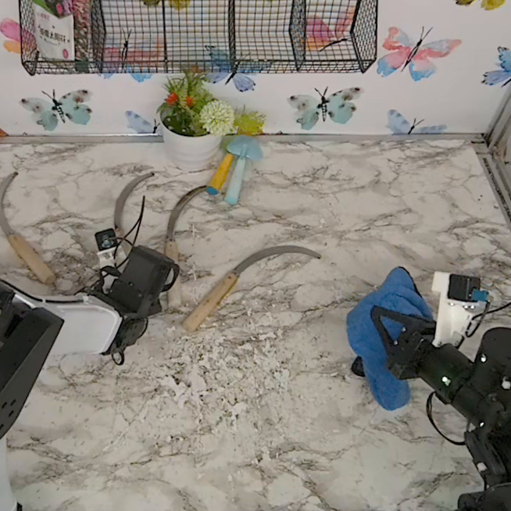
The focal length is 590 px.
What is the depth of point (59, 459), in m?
0.837
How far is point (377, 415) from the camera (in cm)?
87.5
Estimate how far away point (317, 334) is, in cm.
95.6
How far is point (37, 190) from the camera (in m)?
1.151
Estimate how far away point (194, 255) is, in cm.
105.5
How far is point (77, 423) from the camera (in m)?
0.866
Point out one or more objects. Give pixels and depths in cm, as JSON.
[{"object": "teal garden trowel", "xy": [244, 146], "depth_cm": 119.1}, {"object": "yellow handled garden tool", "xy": [221, 172], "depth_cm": 115.2}, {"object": "white pot with plant", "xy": [194, 124], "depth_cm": 107.5}]
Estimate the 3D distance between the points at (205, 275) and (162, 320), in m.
0.114
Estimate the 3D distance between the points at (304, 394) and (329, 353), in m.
0.081
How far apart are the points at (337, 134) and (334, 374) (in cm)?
54.6
